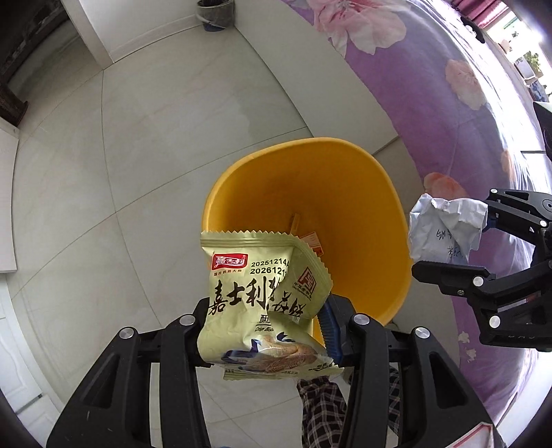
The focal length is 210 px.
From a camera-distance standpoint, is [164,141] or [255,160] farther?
[164,141]

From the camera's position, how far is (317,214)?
40.2cm

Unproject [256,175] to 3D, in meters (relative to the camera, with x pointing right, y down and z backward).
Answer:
(-0.022, -0.058, -0.236)

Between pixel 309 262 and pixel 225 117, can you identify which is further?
pixel 225 117

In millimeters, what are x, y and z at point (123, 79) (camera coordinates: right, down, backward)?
(-636, -620, -546)

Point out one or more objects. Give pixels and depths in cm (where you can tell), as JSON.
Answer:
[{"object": "purple flowered cover", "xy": [465, 114]}, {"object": "pale green snack packet", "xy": [255, 293], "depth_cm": 7.7}, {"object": "small dark pot", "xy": [214, 12]}, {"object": "yellow bin", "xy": [362, 192], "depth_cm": 25.6}, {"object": "paper", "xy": [445, 234], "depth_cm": 10.5}]

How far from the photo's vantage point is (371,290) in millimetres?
249

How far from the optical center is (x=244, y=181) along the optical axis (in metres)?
0.23

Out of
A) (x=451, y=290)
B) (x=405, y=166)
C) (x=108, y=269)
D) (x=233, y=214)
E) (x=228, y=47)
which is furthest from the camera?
(x=228, y=47)

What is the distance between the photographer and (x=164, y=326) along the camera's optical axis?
0.50m

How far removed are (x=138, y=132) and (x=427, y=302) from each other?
0.98 metres

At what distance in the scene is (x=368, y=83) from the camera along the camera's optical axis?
242mm

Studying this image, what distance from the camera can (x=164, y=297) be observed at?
512mm

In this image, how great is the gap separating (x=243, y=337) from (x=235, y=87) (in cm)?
75.4

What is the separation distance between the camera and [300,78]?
0.49 meters

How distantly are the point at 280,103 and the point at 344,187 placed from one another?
487mm

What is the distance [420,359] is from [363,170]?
218 millimetres

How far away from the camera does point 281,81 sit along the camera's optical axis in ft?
1.95
